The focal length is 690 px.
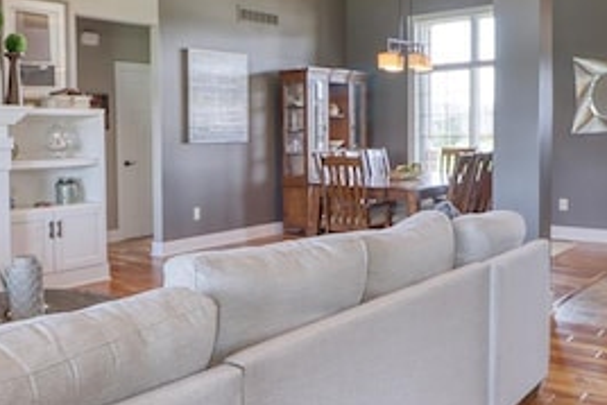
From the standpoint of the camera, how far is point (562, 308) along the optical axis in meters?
4.93

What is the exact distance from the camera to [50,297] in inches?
112

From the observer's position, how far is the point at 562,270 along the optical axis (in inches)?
246

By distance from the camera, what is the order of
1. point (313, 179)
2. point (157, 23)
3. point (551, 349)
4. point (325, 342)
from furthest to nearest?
point (313, 179), point (157, 23), point (551, 349), point (325, 342)

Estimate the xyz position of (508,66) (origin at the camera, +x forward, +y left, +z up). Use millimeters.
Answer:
(4312, -1115, 788)

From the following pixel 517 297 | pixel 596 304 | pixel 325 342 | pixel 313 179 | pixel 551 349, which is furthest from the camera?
pixel 313 179

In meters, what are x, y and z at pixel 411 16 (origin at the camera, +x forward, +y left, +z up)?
(8.56, -1.18, 2.20)

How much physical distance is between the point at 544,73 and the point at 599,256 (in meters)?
3.09

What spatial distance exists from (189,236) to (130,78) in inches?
72.9

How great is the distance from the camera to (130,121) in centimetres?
717

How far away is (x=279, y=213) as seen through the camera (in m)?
7.99

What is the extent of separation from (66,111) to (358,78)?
14.3 ft

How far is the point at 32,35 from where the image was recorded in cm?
493

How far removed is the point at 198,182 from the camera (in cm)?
678

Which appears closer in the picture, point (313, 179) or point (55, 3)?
point (55, 3)

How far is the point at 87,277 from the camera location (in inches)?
205

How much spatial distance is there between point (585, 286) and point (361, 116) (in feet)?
12.1

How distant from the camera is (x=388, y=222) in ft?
23.1

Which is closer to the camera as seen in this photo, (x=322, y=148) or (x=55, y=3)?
(x=55, y=3)

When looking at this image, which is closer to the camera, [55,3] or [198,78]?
[55,3]

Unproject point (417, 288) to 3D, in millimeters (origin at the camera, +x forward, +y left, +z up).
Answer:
(2266, -323, -258)

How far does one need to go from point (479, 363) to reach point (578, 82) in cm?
579

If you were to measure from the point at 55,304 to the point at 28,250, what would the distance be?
2.15m
